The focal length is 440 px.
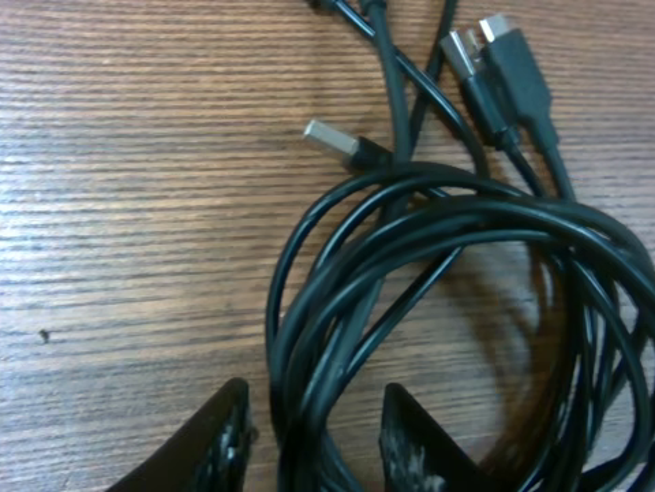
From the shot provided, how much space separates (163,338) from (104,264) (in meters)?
0.024

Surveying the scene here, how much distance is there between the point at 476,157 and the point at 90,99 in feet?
0.344

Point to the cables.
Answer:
(483, 301)

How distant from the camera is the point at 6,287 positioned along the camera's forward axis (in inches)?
4.18

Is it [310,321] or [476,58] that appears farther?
[476,58]

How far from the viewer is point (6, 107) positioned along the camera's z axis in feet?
0.351

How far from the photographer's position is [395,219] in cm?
9.7

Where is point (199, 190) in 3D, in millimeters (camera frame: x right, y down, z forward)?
(-33, -14, 116)

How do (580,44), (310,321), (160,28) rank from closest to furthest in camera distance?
(310,321), (160,28), (580,44)

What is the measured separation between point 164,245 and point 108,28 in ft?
0.188

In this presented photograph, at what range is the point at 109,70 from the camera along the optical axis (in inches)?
4.39

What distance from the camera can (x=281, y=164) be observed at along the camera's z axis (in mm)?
120

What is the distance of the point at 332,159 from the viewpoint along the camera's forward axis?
122 mm

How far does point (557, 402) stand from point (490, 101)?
3.46 inches

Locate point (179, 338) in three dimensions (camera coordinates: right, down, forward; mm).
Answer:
(-38, 24, 114)

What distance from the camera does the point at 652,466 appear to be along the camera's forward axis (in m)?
0.111

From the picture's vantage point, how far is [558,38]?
0.137 meters

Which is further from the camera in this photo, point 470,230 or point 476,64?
point 476,64
